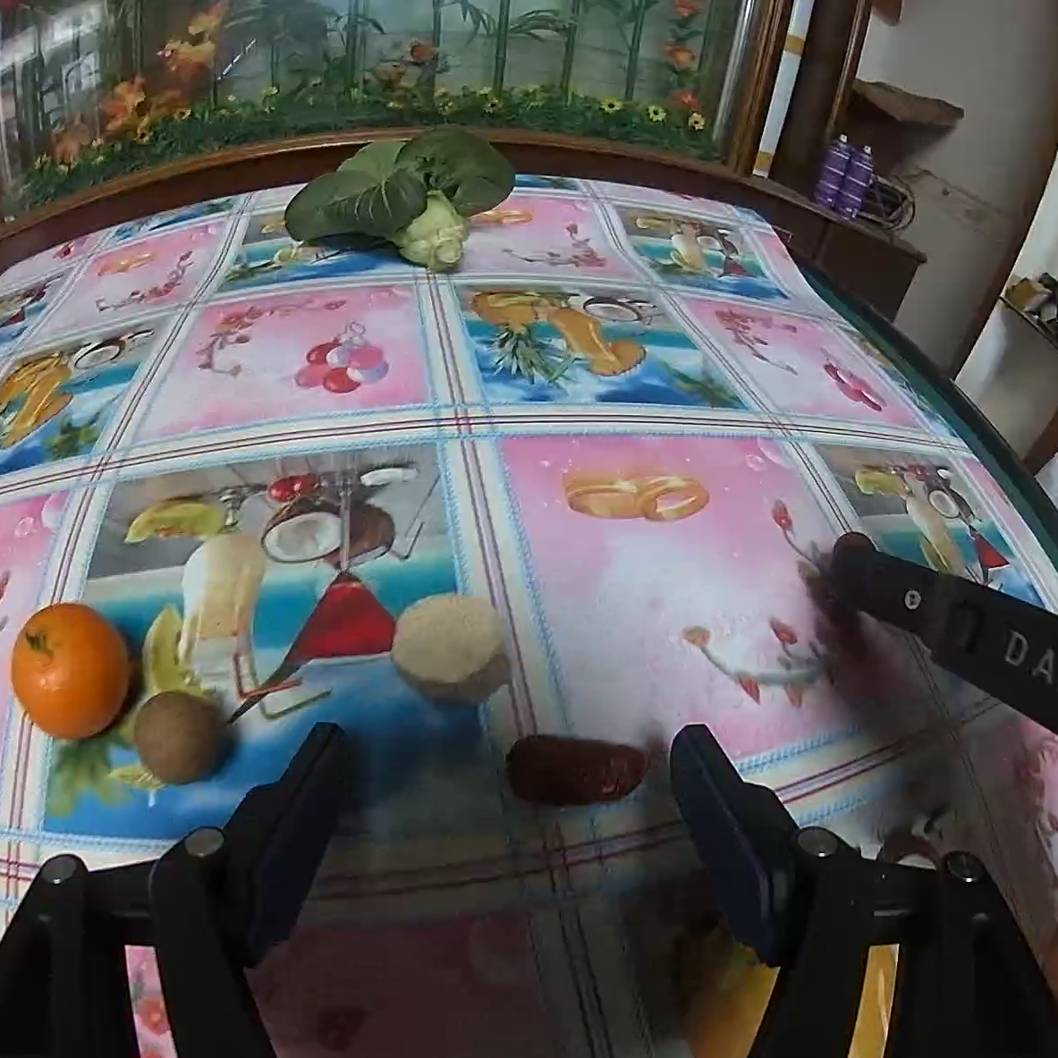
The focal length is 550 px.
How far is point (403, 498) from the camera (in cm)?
17.0
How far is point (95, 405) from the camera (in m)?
0.191
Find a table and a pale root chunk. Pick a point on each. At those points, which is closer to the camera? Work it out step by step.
Table: pixel (606, 553), depth ≈ 16.7 cm
Pale root chunk: pixel (452, 647), depth ≈ 12.4 cm
Comparison: 12.4 < 16.7
Closer to the camera: pale root chunk
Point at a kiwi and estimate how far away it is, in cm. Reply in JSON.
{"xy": [178, 735], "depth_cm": 9.9}
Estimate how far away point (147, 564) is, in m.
0.145
